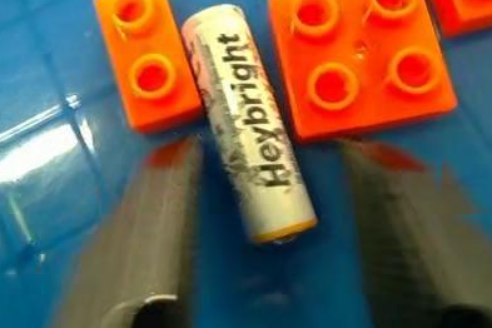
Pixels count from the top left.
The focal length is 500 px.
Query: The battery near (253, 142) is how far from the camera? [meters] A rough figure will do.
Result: 0.10 meters
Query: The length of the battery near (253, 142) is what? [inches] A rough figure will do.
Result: 2 inches
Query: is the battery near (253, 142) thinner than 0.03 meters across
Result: yes
